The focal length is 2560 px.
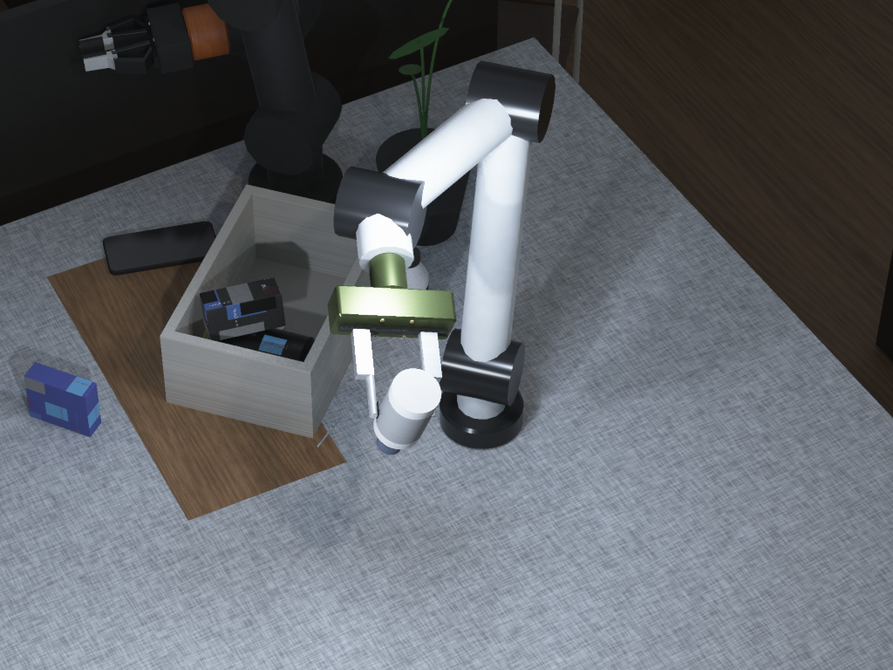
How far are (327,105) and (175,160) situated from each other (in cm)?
40.9

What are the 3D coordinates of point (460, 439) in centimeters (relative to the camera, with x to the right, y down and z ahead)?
(1.7, 13.1, 322.2)

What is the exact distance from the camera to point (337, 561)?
3097mm

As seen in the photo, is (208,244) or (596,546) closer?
(596,546)

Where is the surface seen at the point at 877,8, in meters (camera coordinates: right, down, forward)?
(0.877, -0.664, 5.205)

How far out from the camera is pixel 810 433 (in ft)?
10.672

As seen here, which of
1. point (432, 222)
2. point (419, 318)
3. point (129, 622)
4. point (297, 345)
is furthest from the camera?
point (432, 222)

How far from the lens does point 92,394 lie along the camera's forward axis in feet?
10.503

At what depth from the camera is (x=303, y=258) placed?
3441 millimetres

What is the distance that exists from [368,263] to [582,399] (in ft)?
1.656

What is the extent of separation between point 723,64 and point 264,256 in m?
1.845

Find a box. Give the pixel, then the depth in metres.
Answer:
(63, 399), 3.206 metres

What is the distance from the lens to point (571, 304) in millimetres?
3414

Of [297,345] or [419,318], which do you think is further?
[297,345]

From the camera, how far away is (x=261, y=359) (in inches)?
124.71

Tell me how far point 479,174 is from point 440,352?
0.374 metres

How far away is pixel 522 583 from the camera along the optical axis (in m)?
3.075

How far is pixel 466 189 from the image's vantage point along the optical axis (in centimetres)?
357.5
